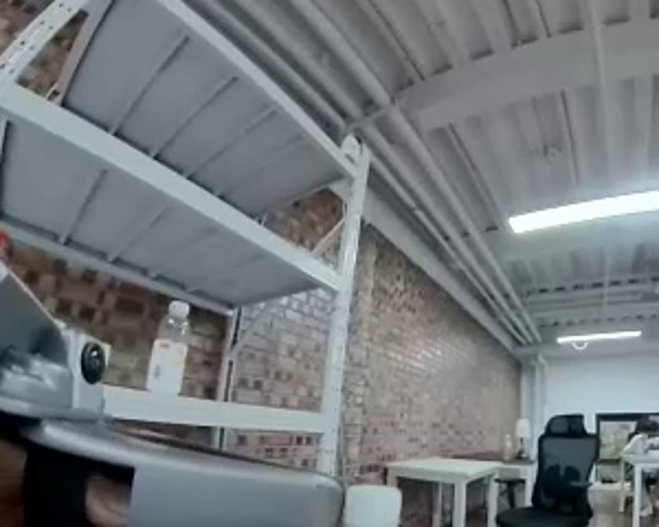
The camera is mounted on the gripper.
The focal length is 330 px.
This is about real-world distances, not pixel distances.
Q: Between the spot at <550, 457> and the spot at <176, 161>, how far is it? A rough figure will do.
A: 2.5 meters
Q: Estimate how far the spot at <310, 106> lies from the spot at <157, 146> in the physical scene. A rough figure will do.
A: 1.0 meters
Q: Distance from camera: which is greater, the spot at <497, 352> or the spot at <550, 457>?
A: the spot at <497, 352>
